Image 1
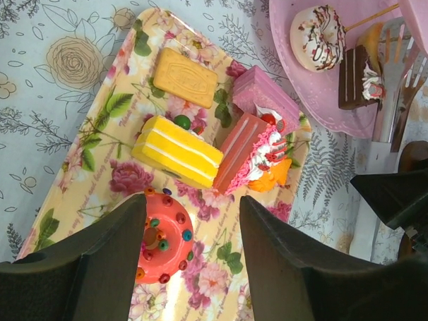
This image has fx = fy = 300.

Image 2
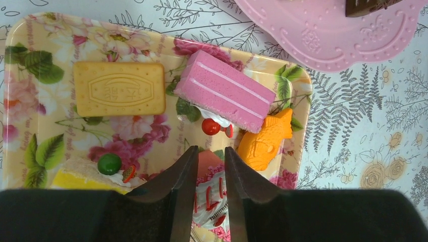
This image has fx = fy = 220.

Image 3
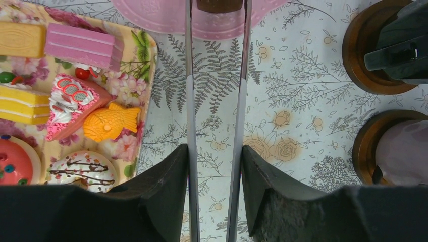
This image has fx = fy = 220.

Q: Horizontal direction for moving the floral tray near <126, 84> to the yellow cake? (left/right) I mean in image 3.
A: left
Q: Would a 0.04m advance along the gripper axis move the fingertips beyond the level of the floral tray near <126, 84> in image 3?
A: no
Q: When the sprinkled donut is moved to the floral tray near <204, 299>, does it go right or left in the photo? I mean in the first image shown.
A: left
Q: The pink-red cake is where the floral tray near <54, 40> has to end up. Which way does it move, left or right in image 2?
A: right
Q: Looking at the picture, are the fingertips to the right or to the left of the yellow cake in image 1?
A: right
